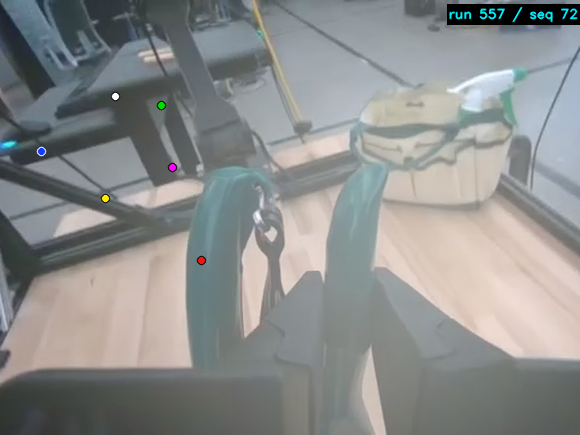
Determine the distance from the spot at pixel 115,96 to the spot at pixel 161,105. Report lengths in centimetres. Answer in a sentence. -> Going straight from the spot at pixel 115,96 to the spot at pixel 161,105 covers 18.0 cm.
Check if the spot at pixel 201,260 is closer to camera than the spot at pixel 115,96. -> yes
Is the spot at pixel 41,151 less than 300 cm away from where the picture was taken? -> yes
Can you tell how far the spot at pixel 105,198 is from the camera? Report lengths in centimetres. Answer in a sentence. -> From where the picture was taken, the spot at pixel 105,198 is about 60.7 cm away.
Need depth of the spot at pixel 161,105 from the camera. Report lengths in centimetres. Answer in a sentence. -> Seen from the camera, the spot at pixel 161,105 lies at a depth of 115.0 cm.
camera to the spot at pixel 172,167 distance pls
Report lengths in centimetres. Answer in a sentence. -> In camera coordinates, the spot at pixel 172,167 has a depth of 113.8 cm.
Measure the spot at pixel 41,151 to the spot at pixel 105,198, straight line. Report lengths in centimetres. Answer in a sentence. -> Between the spot at pixel 41,151 and the spot at pixel 105,198, the distance is 55.3 cm.
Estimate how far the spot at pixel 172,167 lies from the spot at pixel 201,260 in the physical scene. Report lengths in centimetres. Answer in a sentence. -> Measured point to point, the spot at pixel 201,260 and the spot at pixel 172,167 are 110.5 cm apart.
